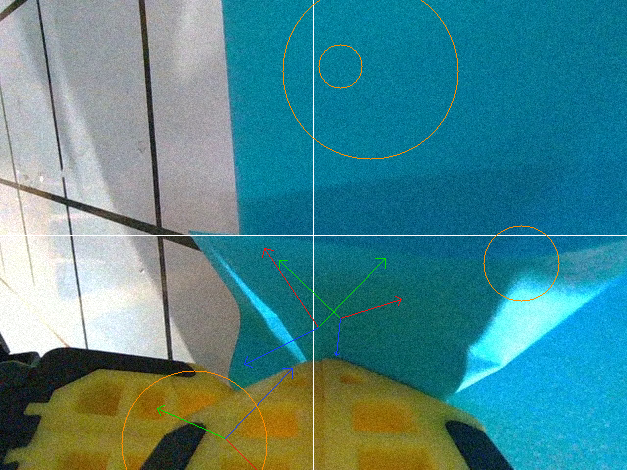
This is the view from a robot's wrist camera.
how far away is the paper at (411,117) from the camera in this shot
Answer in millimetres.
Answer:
about 68 mm
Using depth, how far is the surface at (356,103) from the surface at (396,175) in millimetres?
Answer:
about 16 mm
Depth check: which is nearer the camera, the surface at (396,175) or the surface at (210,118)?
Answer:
the surface at (396,175)
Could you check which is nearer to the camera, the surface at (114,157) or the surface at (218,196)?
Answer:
the surface at (218,196)
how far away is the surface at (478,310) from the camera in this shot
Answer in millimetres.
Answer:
about 62 mm
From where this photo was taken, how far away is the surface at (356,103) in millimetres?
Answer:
about 75 mm
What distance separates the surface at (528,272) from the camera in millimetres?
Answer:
about 56 mm
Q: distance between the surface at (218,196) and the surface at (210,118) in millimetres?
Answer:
about 22 mm
